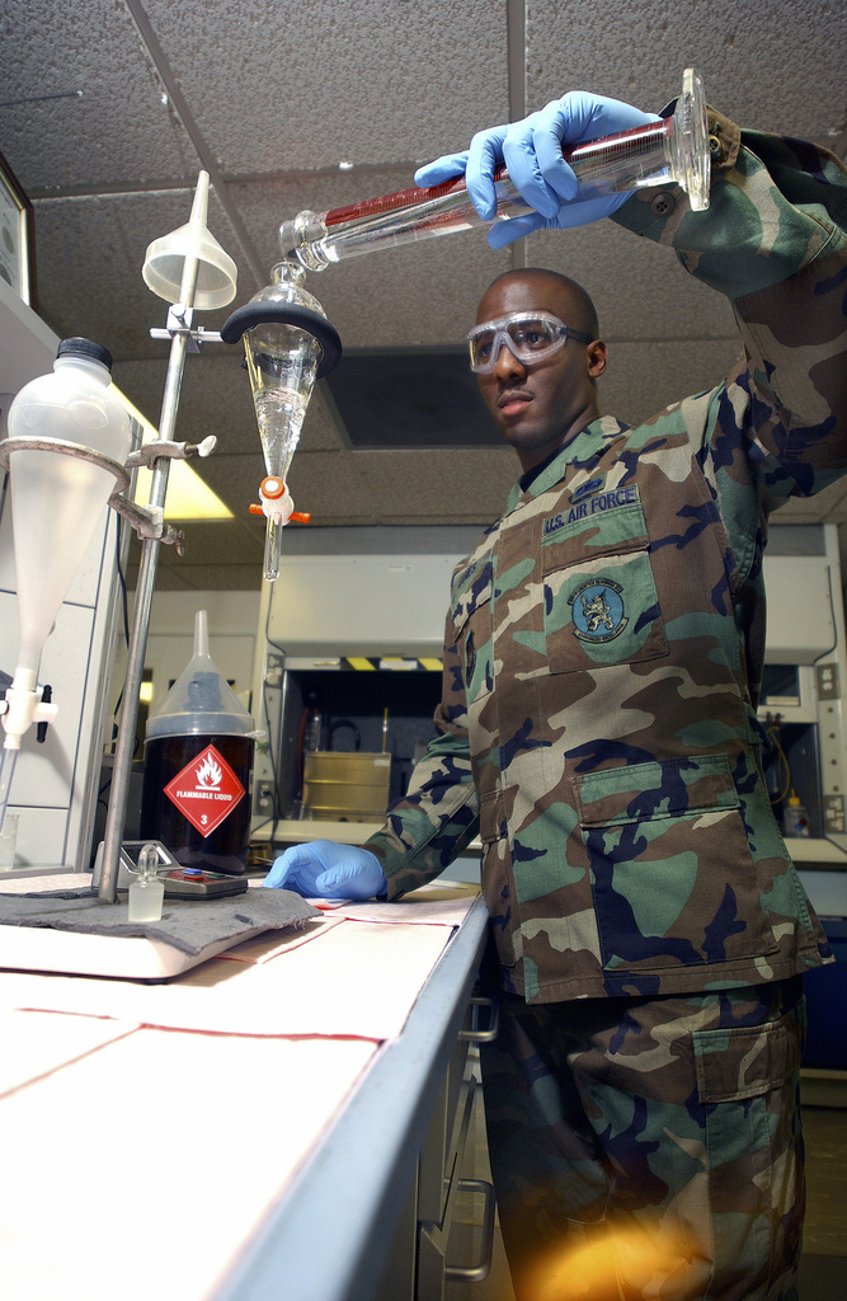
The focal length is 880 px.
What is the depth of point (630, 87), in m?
1.506
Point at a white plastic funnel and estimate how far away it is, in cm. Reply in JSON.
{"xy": [189, 248], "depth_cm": 76.1}
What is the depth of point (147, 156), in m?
1.686
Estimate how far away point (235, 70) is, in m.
1.496
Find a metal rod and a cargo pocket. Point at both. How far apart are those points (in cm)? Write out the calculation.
Metal rod: at (145, 605), depth ≈ 68.7 cm
Cargo pocket: at (672, 864), depth ≈ 88.6 cm
Gap across the image ≈ 52.9 cm
Depth gap = 88.6 - 68.7 = 19.9 cm
Distance = √(gap across the image² + depth gap²) = √(52.9² + 19.9²) = 56.5 cm
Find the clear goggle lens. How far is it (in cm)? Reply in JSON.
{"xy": [520, 338], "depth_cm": 122.8}
